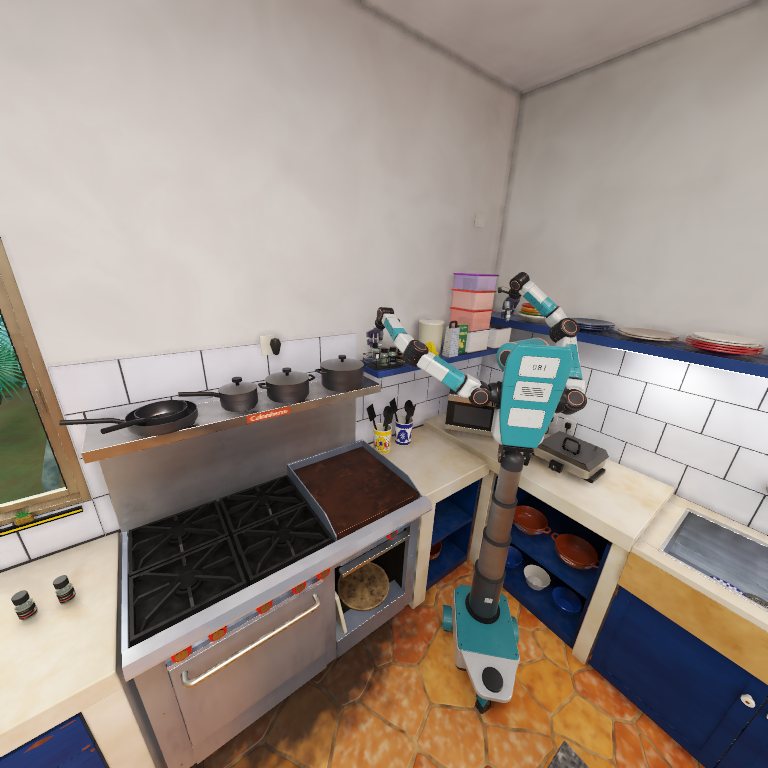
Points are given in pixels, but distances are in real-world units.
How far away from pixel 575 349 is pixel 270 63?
68.69 inches

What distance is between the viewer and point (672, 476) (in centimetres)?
184.3

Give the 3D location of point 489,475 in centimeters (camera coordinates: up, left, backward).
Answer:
(-60.5, -69.7, -213.9)

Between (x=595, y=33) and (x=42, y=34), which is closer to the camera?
(x=42, y=34)

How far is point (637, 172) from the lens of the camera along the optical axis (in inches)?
68.10

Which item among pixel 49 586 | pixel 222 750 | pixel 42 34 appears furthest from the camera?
pixel 222 750

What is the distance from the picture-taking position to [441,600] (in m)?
2.152

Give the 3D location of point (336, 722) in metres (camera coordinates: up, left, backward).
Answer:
(-1.639, 0.230, -1.567)

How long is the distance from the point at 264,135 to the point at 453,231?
1.238 m

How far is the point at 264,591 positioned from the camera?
1.213 metres

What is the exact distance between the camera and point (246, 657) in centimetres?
132.6

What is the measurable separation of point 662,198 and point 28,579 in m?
3.312

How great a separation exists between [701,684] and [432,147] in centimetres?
291.2

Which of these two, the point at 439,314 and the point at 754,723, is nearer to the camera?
the point at 754,723

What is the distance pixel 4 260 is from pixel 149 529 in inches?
44.33

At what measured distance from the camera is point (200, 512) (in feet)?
5.067

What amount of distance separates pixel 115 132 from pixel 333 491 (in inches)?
66.07

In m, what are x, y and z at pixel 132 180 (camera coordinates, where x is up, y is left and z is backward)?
(0.731, 0.903, -1.162)

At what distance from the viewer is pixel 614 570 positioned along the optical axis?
1599 mm

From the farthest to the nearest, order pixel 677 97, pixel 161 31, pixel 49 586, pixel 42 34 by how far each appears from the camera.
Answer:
pixel 677 97, pixel 49 586, pixel 161 31, pixel 42 34

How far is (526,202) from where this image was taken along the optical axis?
7.297 feet

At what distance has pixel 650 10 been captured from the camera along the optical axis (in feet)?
4.595
